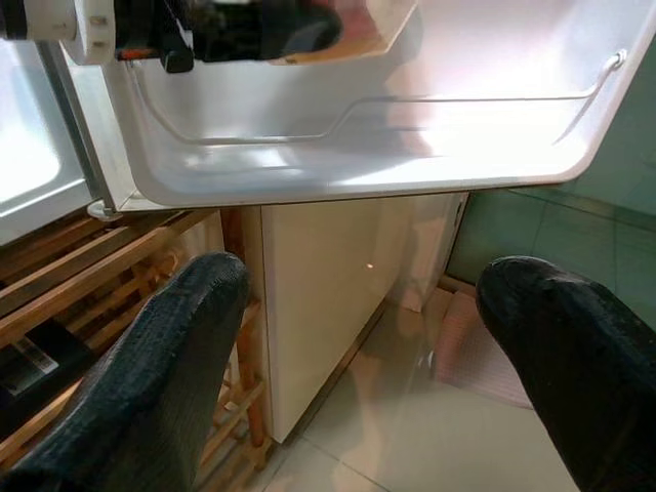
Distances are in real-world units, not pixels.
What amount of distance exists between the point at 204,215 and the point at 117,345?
13.93 inches

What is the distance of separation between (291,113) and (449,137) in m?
0.106

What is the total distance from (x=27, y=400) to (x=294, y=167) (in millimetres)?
310

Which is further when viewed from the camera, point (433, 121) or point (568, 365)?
point (433, 121)

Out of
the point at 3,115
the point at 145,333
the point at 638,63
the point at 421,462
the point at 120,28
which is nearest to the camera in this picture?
the point at 145,333

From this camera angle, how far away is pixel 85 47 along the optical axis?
0.166m

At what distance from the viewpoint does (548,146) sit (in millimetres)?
276

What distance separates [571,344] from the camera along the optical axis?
0.072m

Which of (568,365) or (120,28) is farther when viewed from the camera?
(120,28)

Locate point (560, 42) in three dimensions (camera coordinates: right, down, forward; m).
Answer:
(0.146, -0.126, 0.260)

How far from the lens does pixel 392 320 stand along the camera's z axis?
3.268ft

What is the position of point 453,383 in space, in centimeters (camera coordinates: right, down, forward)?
(27.0, 30.5, 89.5)

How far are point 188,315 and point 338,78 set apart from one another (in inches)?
8.96

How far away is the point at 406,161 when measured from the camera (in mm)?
275

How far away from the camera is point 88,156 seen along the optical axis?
0.973 ft

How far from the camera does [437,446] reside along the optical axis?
2.727ft

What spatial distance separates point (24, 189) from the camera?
11.62 inches
